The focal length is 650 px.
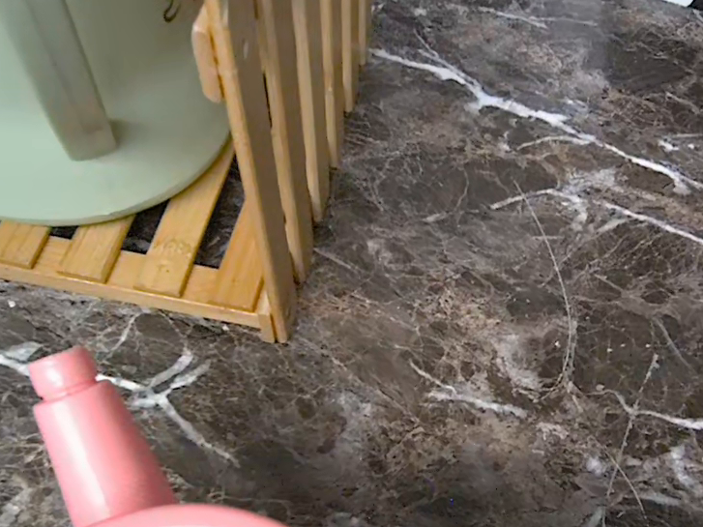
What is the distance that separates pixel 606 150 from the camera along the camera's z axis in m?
0.40

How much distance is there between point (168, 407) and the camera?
30.0 cm

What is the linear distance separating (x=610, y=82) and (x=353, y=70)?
0.17 m

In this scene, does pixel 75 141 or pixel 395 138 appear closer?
pixel 75 141

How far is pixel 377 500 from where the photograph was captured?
27.4cm

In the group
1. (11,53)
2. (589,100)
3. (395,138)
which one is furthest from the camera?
(589,100)

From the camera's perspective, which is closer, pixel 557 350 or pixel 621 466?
pixel 621 466

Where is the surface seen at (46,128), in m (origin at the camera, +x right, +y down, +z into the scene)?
(-0.112, -0.044, 0.295)

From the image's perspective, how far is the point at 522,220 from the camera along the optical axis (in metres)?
0.36

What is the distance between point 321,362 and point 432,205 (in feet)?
0.36

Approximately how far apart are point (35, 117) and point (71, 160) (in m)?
0.02

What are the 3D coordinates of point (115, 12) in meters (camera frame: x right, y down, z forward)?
(-0.081, -0.081, 0.284)

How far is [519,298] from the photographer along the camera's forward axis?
1.098ft

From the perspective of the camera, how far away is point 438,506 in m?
0.27

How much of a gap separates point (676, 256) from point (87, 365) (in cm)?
30.2

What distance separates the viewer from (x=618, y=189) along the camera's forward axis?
38.1cm

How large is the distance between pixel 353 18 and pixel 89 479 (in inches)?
10.35

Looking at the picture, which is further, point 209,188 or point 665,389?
point 209,188

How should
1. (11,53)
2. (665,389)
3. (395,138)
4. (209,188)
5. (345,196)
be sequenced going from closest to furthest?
(11,53) < (665,389) < (209,188) < (345,196) < (395,138)

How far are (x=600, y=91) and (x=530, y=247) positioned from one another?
0.14 metres

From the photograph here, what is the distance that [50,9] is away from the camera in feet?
0.84

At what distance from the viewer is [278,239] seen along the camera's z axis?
279 mm

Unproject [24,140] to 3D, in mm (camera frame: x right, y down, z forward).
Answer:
(-122, -40, 299)
